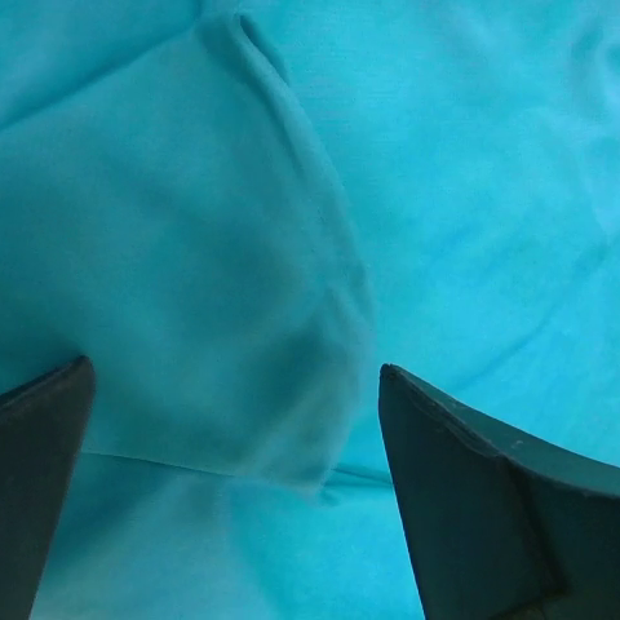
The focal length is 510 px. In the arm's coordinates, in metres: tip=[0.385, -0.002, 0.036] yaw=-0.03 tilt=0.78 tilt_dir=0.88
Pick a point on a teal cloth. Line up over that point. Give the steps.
Teal cloth: pixel (475, 141)
Going straight down, the gripper lands at: (199, 349)
Error right in the picture ≈ 0.119 m
Error up in the picture ≈ 0.069 m
Picture right, in the arm's axes = (cos(yaw), sin(yaw)) = (cos(-0.03), sin(-0.03)) = (1.000, -0.030)
Picture up, in the arm's axes = (-sin(yaw), cos(yaw)) = (0.030, 1.000)
Move = error right × picture right + error up × picture up = 0.119 × (1.000, -0.030) + 0.069 × (0.030, 1.000) = (0.121, 0.065) m
New position = tip + move = (0.385, -0.002) + (0.121, 0.065) = (0.506, 0.063) m
Length of the move = √(0.121² + 0.065²) = 0.137 m
Lined up already (within 0.02 m)? 0.137 ≥ 0.02, so no
